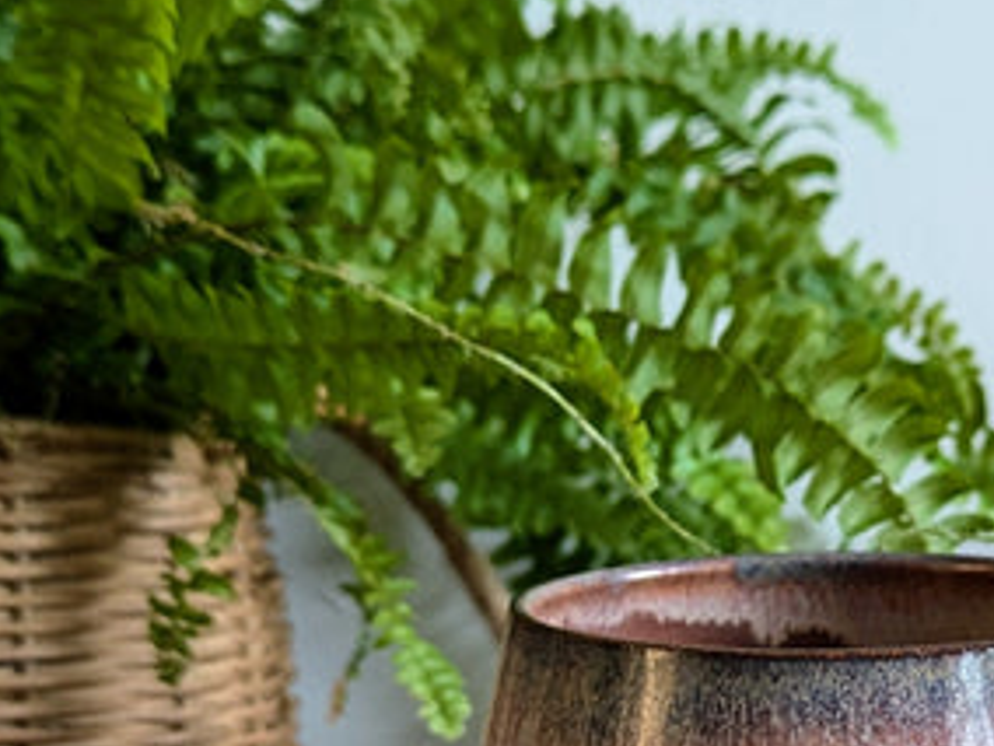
The plant stem near column 439, row 330 has a depth from the camera of 55.6 centimeters.
